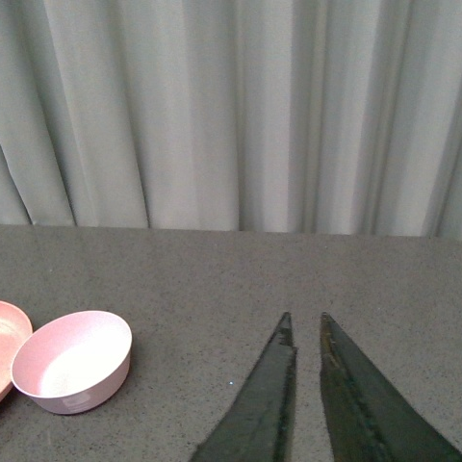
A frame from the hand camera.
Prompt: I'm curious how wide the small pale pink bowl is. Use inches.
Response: 4.7

